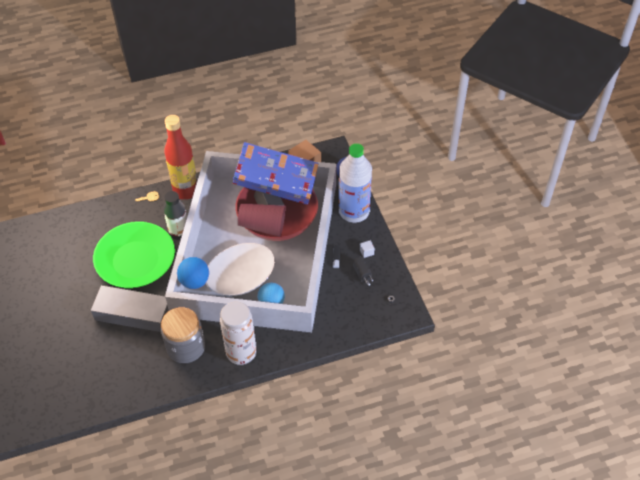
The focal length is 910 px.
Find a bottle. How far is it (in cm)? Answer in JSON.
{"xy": [175, 215], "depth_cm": 195.1}
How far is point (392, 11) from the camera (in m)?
3.818
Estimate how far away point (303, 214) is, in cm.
204.2
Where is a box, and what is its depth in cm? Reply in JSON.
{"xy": [275, 173], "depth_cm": 199.4}
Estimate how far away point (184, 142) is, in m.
1.970
